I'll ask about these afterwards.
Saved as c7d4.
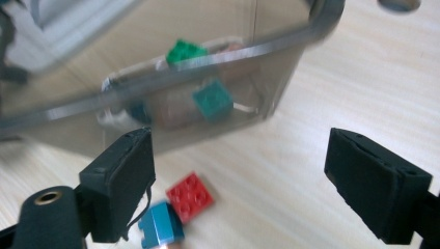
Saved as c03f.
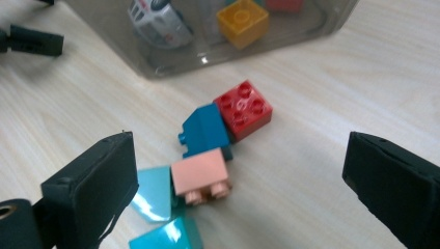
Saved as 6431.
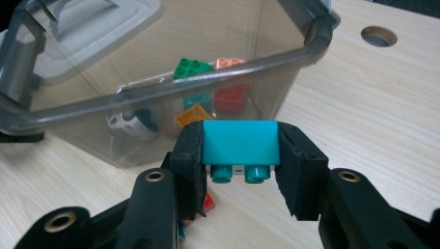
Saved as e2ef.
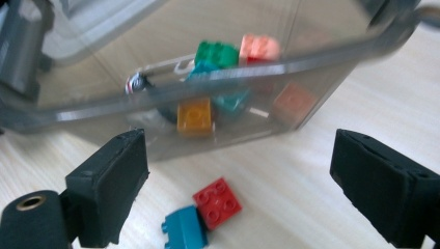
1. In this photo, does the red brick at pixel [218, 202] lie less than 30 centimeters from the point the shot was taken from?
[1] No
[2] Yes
2
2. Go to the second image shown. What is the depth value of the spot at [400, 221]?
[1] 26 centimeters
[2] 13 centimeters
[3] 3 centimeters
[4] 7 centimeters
4
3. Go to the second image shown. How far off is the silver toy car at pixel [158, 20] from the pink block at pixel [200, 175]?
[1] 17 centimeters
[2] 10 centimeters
2
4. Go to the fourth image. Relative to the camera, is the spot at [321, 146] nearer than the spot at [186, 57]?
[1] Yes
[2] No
1
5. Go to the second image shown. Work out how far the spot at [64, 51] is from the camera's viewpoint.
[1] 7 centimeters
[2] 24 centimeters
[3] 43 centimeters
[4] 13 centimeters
2
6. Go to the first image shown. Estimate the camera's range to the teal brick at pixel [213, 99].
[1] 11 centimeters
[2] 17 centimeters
2
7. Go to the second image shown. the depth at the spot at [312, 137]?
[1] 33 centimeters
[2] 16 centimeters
2
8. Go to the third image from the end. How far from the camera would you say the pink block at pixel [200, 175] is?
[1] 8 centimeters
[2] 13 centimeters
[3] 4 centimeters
2
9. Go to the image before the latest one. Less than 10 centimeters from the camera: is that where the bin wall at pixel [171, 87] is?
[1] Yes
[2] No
2
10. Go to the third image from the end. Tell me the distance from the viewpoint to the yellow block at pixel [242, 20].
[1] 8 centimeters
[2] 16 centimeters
2
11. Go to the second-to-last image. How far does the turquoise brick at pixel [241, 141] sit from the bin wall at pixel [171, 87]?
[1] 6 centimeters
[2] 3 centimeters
1
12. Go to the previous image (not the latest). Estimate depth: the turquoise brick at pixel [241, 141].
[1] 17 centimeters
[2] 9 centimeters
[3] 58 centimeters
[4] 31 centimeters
2
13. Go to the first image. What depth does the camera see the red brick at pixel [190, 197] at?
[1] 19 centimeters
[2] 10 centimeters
1
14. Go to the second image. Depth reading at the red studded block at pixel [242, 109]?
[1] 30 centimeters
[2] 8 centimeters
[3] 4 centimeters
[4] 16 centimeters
4
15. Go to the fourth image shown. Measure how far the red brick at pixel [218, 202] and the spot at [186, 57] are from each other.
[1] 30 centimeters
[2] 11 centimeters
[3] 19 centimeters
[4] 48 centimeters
3
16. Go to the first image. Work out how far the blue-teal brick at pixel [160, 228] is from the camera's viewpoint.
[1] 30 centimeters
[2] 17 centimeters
2
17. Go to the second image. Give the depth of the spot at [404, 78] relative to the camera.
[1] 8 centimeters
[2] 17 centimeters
2
